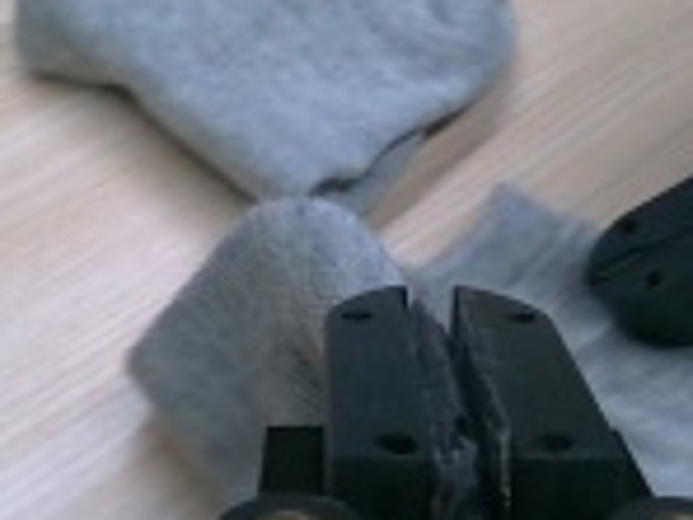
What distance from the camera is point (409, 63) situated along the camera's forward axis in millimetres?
212

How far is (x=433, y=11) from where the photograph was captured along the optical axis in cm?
21.7

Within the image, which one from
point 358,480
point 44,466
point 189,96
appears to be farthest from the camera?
point 189,96

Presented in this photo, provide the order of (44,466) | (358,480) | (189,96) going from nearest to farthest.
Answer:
(358,480) → (44,466) → (189,96)

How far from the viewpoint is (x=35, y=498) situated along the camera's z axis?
0.156 metres

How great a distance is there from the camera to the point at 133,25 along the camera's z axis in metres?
0.196

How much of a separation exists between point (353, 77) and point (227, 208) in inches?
1.47

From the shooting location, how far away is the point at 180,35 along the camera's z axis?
198 mm

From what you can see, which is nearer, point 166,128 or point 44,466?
point 44,466

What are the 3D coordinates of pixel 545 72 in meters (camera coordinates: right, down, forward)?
(0.046, -0.043, 0.239)

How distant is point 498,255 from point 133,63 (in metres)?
0.077

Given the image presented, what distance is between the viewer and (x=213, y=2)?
0.670 feet

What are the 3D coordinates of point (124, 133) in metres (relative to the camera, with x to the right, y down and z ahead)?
(-0.045, -0.025, 0.207)

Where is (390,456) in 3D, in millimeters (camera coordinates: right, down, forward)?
(3, 15, 77)

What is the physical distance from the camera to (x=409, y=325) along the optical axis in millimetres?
100

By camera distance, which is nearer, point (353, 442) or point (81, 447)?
point (353, 442)

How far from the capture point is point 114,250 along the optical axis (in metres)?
0.188

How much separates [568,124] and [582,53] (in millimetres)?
26

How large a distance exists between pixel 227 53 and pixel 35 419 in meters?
0.080

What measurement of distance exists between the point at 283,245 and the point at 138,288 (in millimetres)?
69

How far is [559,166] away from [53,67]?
0.107m

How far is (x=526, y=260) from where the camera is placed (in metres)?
0.188
